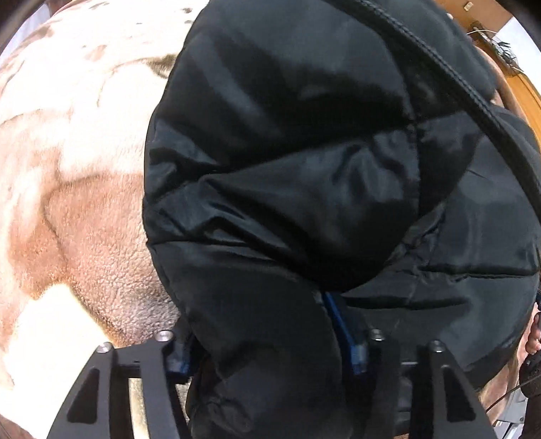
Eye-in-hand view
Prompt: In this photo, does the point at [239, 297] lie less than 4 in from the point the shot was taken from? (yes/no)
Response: yes

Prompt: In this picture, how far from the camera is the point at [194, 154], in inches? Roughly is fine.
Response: Its depth is about 3 in.

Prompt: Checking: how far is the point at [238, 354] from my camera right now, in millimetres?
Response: 65 mm from the camera.

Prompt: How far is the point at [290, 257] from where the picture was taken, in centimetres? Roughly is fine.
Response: That's 9 cm.

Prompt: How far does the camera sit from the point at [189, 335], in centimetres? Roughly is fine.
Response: Estimated at 7 cm.

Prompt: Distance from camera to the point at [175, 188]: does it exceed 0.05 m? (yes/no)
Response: yes

